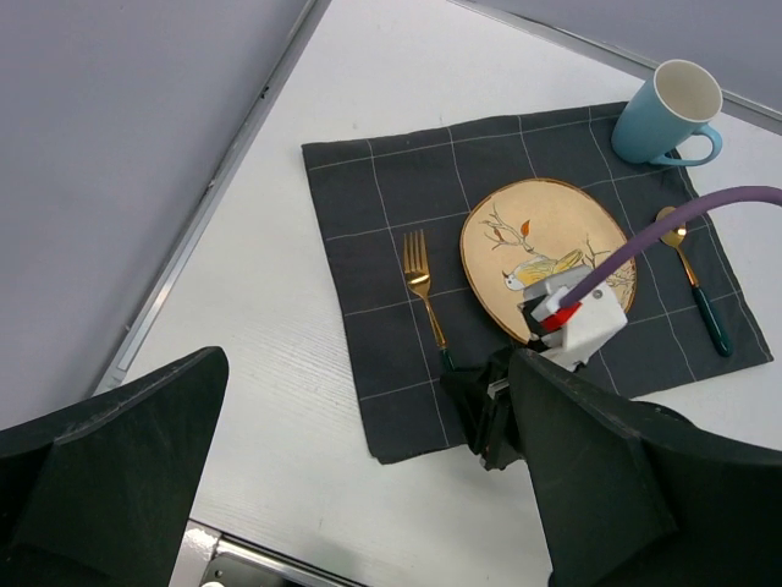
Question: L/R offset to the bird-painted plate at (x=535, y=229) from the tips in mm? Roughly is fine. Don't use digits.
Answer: One hundred seventy-six millimetres right.

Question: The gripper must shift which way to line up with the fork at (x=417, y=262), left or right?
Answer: Right.

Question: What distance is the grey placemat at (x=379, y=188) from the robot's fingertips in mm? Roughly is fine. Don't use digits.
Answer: Four hundred twenty-two millimetres.

